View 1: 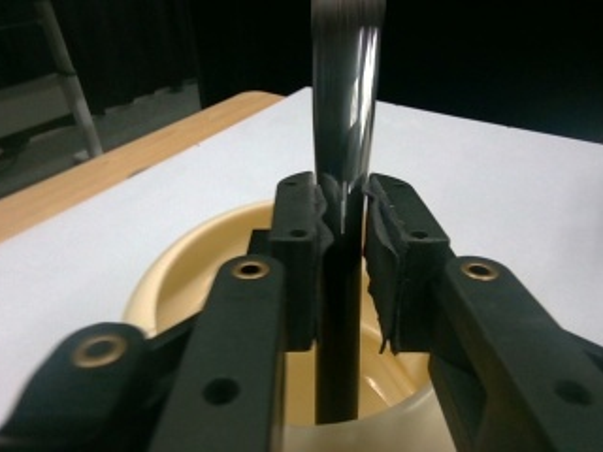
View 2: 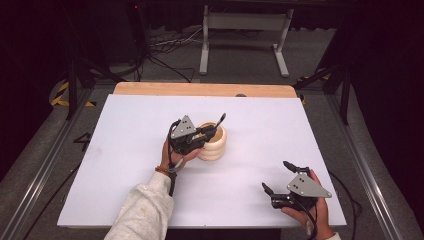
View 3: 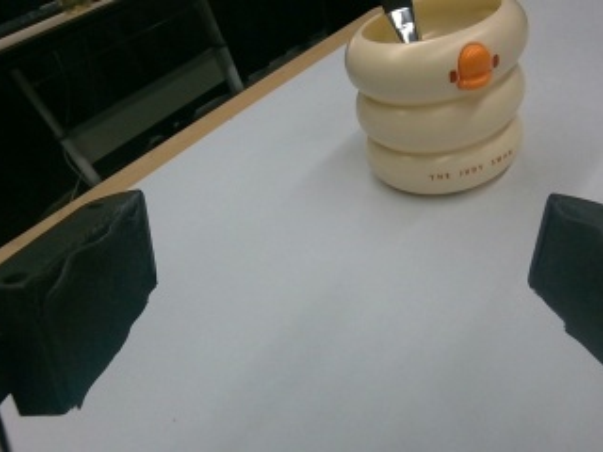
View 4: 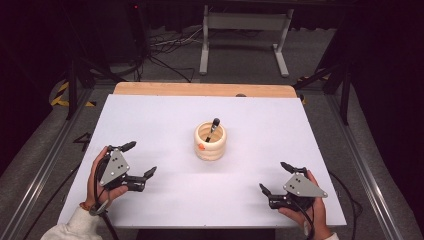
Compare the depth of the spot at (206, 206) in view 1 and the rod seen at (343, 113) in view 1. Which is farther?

the spot at (206, 206) in view 1

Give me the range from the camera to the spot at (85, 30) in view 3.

1.02 m

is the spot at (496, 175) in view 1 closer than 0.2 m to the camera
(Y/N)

N

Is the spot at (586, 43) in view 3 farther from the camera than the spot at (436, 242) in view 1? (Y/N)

Y

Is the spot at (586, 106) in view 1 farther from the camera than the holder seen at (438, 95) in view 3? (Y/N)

Y

